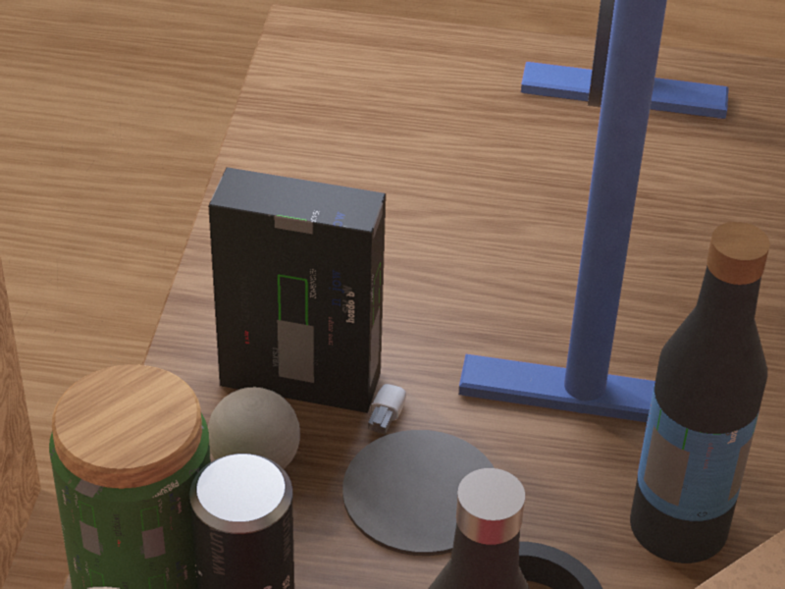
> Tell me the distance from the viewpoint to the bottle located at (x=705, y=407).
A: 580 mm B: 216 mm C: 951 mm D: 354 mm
C: 951 mm
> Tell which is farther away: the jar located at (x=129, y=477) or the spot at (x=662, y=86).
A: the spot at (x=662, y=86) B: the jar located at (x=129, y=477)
A: the spot at (x=662, y=86)
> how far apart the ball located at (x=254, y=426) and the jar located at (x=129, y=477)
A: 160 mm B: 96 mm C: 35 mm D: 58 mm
A: 160 mm
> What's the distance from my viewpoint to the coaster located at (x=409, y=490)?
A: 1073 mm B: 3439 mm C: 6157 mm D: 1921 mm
A: 1073 mm
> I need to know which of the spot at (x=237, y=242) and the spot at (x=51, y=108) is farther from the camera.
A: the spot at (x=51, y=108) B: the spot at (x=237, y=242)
A: the spot at (x=51, y=108)
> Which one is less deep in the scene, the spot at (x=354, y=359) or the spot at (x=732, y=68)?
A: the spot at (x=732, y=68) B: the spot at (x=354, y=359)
B: the spot at (x=354, y=359)
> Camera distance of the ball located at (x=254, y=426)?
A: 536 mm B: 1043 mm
B: 1043 mm
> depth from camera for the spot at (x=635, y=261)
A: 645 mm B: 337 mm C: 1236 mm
C: 1236 mm
